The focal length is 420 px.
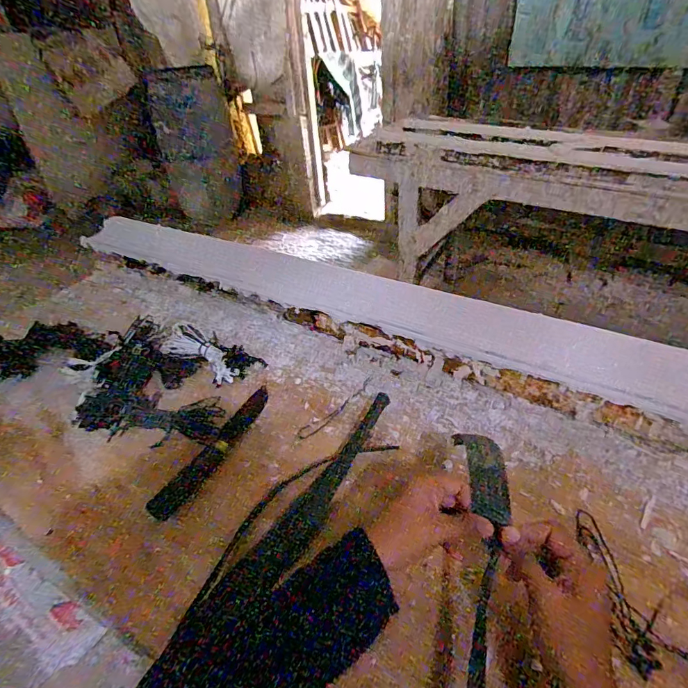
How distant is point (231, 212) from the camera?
2.764 metres

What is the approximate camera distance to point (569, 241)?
1.279 m

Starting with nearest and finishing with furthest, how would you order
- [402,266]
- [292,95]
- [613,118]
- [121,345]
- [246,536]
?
[246,536] → [121,345] → [402,266] → [613,118] → [292,95]

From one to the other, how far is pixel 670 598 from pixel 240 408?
0.502 metres

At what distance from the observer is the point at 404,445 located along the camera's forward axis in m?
0.525

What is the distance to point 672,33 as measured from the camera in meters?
1.565

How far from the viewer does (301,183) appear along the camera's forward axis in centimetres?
270.0

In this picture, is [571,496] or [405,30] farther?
[405,30]

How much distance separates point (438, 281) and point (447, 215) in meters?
0.255

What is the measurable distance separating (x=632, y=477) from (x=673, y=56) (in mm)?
1913

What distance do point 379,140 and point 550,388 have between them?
120.0cm

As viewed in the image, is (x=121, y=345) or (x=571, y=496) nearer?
(x=571, y=496)

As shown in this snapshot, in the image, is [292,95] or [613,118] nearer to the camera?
[613,118]

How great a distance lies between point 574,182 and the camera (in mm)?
1171

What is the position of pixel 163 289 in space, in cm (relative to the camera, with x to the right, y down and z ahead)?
(-34.4, -10.4, 80.3)

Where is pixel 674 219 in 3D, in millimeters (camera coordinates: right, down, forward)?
(868, -328, 1107)

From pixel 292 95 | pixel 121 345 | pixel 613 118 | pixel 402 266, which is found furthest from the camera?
pixel 292 95

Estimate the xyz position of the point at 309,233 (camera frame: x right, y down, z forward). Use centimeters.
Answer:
(-21.9, -70.6, 268.4)

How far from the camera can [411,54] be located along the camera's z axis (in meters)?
1.911

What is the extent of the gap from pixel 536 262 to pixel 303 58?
1808 mm

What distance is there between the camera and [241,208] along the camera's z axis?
2767 mm

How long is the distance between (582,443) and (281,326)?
18.45 inches

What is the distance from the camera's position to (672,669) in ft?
1.117
